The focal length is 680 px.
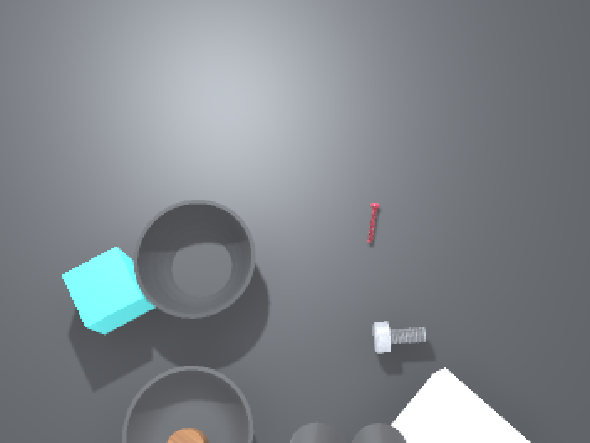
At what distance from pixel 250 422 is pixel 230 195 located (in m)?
0.179

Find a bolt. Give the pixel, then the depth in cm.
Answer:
(394,336), 50.0 cm

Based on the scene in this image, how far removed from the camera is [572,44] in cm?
58.1

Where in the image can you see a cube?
(106, 291)

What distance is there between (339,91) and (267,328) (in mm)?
208

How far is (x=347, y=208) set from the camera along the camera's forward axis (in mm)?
546

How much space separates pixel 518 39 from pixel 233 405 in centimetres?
38.8

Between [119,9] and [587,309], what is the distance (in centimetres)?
46.6

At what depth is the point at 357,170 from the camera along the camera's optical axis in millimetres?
555

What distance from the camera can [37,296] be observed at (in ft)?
1.758

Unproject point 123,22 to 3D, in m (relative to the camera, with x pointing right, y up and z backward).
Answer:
(-0.149, 0.173, -0.601)

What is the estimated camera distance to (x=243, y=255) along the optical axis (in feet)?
1.718

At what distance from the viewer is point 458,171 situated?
0.552 metres

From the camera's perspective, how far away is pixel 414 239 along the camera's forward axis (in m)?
0.537

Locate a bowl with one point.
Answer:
(181, 410)

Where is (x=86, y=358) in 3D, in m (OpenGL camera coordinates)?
(-0.157, -0.103, -0.521)

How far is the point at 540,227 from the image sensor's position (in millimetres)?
536
